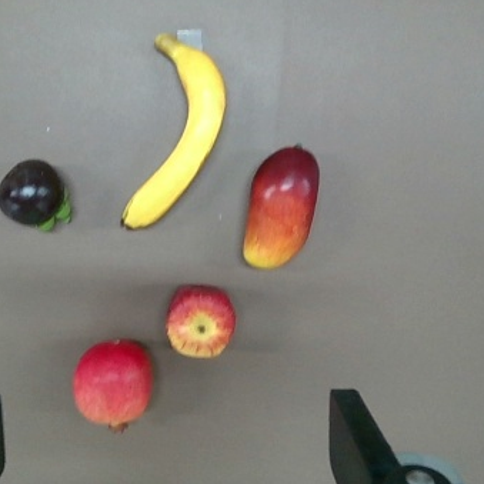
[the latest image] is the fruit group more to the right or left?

Left

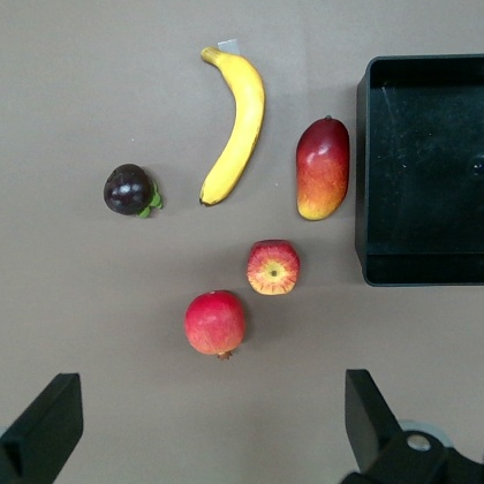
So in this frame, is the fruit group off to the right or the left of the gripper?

Right

